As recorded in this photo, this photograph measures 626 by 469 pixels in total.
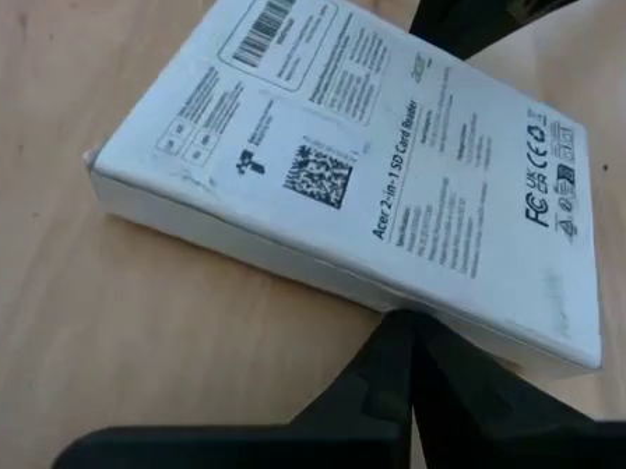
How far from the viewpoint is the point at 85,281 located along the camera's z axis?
0.097 m

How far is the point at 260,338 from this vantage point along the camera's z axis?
0.101 m

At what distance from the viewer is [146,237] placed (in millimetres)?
105

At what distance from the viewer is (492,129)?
115mm

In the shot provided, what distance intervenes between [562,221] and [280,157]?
72 millimetres

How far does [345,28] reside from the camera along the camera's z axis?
0.383 feet

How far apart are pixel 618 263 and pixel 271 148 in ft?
0.406

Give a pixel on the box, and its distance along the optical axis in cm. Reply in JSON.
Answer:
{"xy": [373, 289], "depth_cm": 9.3}

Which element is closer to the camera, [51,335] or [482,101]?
[51,335]

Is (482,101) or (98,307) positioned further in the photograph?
(482,101)

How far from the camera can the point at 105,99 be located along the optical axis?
0.385 ft

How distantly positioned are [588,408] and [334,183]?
9.4 centimetres

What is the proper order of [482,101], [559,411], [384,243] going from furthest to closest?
[482,101] > [384,243] > [559,411]

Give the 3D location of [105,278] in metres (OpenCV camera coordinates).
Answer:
(-0.043, 0.009, 0.099)

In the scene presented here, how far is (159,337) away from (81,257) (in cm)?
2.3

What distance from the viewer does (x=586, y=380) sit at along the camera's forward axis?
0.118 m

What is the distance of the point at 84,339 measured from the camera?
0.304 ft

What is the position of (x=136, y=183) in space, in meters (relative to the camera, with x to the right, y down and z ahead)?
(-0.031, -0.009, 0.084)
